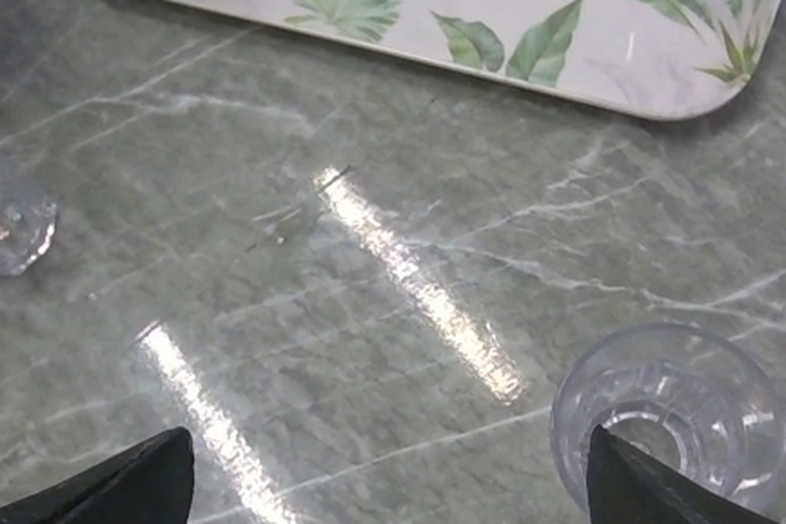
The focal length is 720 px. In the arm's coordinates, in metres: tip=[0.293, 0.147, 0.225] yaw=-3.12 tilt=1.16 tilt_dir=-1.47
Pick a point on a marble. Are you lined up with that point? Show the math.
Marble: pixel (338, 260)
Spot straight below the gripper: (483, 513)
Offset right in the image ≈ -0.077 m
Offset up in the image ≈ 0.141 m
Image right, in the arm's axes = (cos(yaw), sin(yaw)) = (cos(-3.12), sin(-3.12)) = (-1.000, -0.022)
Image up, in the arm's axes = (-sin(yaw), cos(yaw)) = (0.022, -1.000)
Move = offset right × image right + offset up × image up = -0.077 × (-1.000, -0.022) + 0.141 × (0.022, -1.000) = (0.080, -0.139) m
New position = tip + move = (0.293, 0.147) + (0.080, -0.139) = (0.373, 0.008) m
Distance to move = √(0.080² + (-0.139)²) = 0.160 m
Lined up (within 0.02 m)? 0.160 ≥ 0.02, so no
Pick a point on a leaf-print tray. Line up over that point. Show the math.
Leaf-print tray: pixel (561, 11)
Spot straight below the gripper: (483, 513)
Offset right in the image ≈ 0.054 m
Offset up in the image ≈ 0.280 m
Image right, in the arm's axes = (cos(yaw), sin(yaw)) = (cos(-3.12), sin(-3.12)) = (-1.000, -0.022)
Image up, in the arm's axes = (-sin(yaw), cos(yaw)) = (0.022, -1.000)
Move = offset right × image right + offset up × image up = 0.054 × (-1.000, -0.022) + 0.280 × (0.022, -1.000) = (-0.048, -0.281) m
New position = tip + move = (0.293, 0.147) + (-0.048, -0.281) = (0.245, -0.134) m
Distance to move = √((-0.048)² + (-0.281)²) = 0.285 m
Lined up before the move (within 0.02 m)? 0.285 ≥ 0.02, so no
